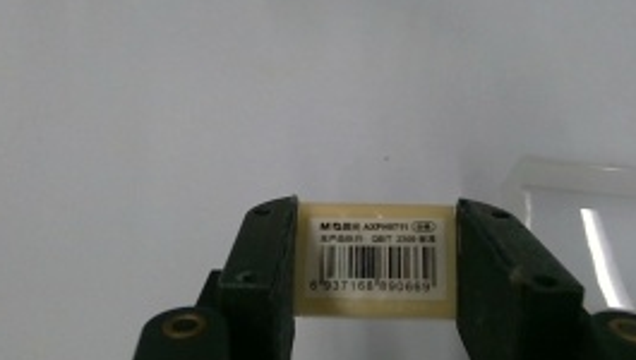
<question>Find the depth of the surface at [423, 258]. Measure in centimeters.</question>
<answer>8.8 cm</answer>
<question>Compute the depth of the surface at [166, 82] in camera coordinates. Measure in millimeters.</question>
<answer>189 mm</answer>
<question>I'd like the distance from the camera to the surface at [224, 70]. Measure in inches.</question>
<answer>7.5 in</answer>
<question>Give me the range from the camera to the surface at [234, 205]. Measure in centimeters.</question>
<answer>17.1 cm</answer>
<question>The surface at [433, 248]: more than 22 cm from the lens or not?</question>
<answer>No</answer>
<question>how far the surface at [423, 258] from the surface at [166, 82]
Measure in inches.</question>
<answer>5.2 in</answer>
